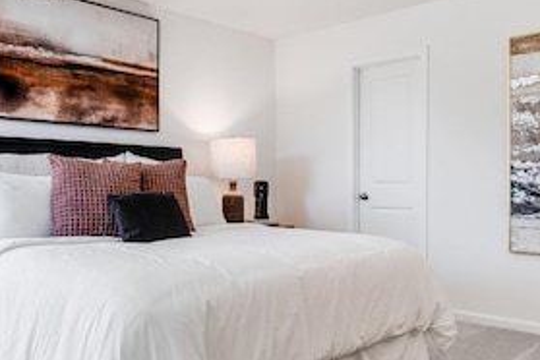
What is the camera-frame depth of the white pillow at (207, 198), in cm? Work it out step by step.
Edge pixels: (200, 175), (200, 228)
Real size across the view ~ 34.8 cm
Size in pixels = 228 - 175 = 53 px
Focal length ~ 570 px
Depth = focal length * real size / size in pixels = 570 * 34.8 / 53 = 374.3 cm
